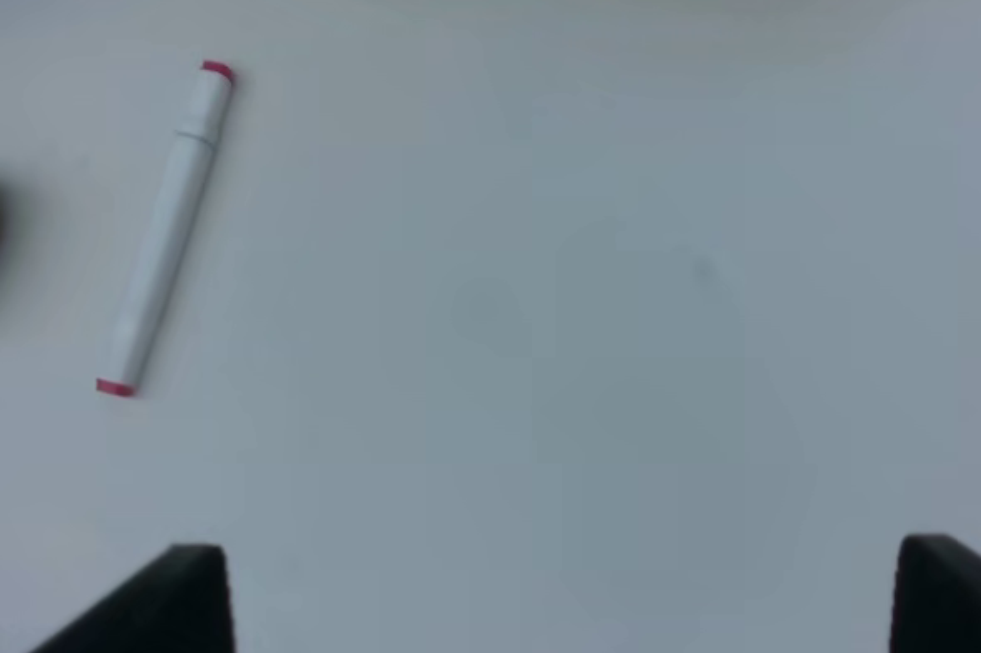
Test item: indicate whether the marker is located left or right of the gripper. left
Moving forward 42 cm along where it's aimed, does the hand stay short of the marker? No
